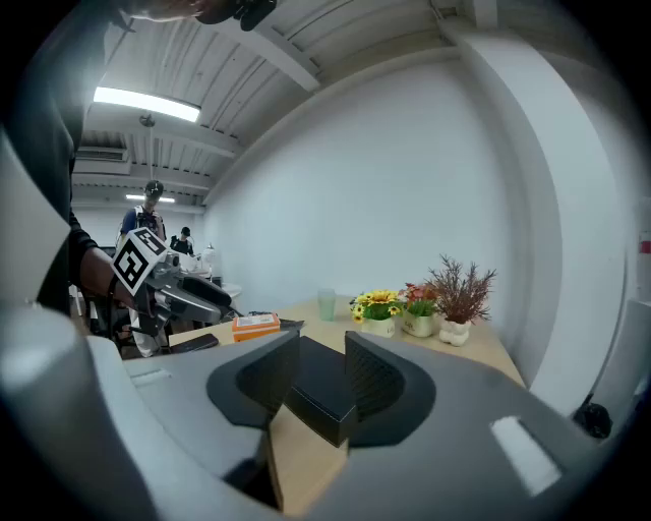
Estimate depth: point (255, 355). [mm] The depth is 60 mm.
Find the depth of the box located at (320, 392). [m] It's roughly 0.203 m from the lens.
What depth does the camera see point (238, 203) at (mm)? Maybe 2241 mm.
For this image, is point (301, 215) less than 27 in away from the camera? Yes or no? no
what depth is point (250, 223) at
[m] The camera is 1.962 m from point (250, 223).
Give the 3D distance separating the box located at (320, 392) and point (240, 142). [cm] They're about 355.0 cm apart.
